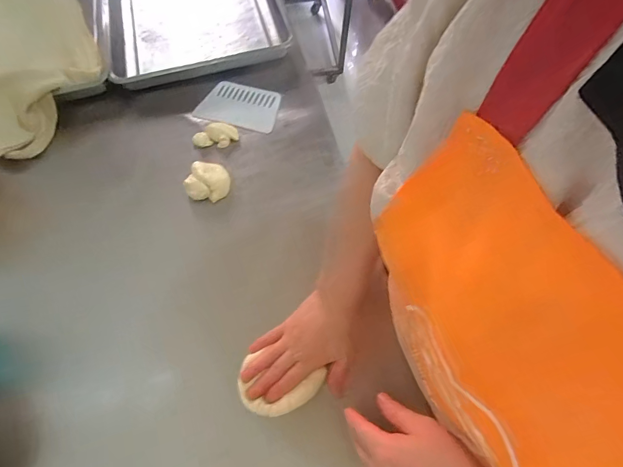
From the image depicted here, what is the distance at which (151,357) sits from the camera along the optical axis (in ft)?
2.490

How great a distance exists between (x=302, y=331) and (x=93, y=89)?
24.05 inches

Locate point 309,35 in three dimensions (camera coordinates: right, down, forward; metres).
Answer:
(-0.020, -1.005, 1.821)

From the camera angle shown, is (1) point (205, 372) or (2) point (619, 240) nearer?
(2) point (619, 240)

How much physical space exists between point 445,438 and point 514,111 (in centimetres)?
28.0

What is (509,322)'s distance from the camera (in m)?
0.209

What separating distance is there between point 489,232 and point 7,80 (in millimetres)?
801

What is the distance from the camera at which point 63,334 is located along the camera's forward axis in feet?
2.324

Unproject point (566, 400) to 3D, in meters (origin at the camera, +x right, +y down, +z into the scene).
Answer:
(0.125, 0.083, 0.192)

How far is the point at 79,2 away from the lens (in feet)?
2.670

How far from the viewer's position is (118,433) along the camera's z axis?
2.219 feet

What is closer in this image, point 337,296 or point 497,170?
point 497,170

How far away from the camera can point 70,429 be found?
2.133 ft

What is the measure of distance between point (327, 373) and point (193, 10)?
99.4 cm

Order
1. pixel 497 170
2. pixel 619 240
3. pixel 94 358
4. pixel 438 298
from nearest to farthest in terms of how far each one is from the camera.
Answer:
pixel 619 240, pixel 497 170, pixel 438 298, pixel 94 358

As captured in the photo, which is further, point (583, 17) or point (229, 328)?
point (229, 328)

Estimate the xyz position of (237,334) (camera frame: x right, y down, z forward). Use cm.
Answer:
(-17.7, 23.7, 82.5)

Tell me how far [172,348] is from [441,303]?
0.699 meters

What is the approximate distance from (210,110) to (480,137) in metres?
0.608

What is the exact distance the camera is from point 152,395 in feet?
2.412

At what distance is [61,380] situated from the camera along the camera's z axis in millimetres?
671

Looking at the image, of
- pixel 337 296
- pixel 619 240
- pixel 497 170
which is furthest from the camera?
pixel 337 296

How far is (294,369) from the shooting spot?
471 millimetres
